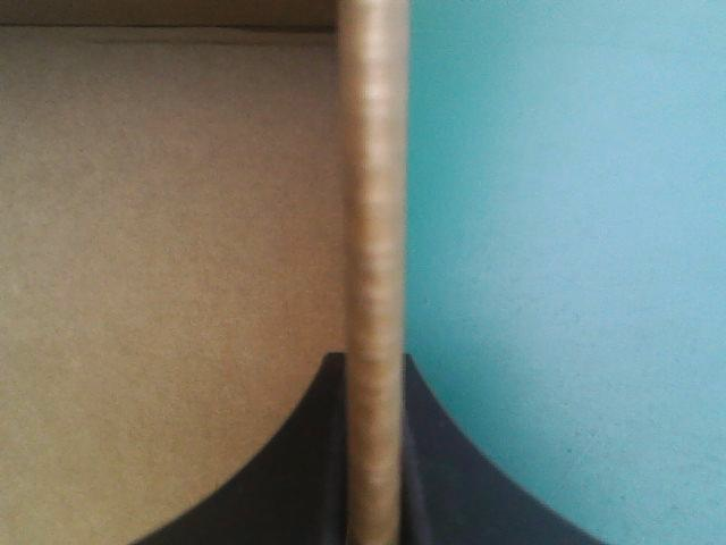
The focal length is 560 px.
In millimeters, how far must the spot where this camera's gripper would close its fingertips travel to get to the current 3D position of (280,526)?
62

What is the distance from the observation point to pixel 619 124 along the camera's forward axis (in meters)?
0.342

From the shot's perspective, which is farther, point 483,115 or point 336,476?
point 483,115

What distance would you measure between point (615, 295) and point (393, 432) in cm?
27.7

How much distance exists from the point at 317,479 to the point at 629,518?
0.877 feet

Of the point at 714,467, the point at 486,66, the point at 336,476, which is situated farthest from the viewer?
the point at 486,66

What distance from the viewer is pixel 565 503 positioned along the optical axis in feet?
0.944

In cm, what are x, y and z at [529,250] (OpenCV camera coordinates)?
(9.9, 0.3, 33.4)

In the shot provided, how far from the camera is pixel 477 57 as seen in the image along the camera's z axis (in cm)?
38.7

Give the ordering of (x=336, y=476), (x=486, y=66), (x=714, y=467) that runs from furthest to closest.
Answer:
1. (x=486, y=66)
2. (x=714, y=467)
3. (x=336, y=476)

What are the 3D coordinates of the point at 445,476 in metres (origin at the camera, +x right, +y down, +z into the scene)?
(0.011, 0.030, 0.075)

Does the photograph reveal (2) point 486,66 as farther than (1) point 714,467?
Yes

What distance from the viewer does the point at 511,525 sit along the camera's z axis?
0.063m

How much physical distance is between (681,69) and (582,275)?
142 millimetres

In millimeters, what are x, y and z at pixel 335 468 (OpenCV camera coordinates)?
(-4, 30, 77)

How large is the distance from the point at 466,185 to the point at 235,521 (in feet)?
1.032

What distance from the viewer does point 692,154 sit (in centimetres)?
32.4

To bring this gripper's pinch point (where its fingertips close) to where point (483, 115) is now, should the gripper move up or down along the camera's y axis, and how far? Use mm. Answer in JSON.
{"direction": "up", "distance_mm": 118}

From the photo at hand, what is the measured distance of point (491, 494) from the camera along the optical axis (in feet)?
0.231

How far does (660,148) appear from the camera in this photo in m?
0.330

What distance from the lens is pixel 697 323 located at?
0.297 metres

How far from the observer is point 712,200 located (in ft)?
1.028

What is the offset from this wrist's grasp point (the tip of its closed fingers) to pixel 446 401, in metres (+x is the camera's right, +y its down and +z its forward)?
(0.047, 0.056, 0.198)

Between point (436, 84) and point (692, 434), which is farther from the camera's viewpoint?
point (436, 84)

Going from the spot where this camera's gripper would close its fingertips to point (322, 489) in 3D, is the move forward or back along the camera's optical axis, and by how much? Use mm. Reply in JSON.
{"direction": "back", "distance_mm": 52}

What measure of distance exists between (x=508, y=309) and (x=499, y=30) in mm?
196

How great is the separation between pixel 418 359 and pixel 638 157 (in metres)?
0.176
